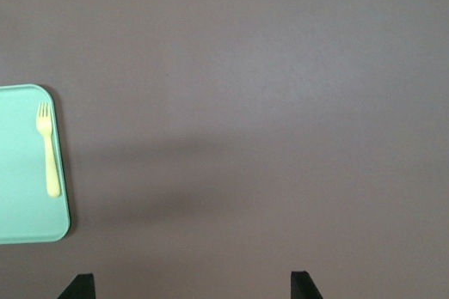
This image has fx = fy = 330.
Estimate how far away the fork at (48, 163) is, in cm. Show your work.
True size ≈ 15.6 cm
Endpoints: (42, 103), (52, 196)
Size in the image = √((52 − 42)² + (196 − 103)²) = 94 px
Depth = focal length × true size ÷ size in the image = 330 × 15.6 ÷ 94 = 54.8 cm
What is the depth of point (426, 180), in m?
0.528
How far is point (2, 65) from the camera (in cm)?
54.0
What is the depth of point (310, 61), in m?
0.513
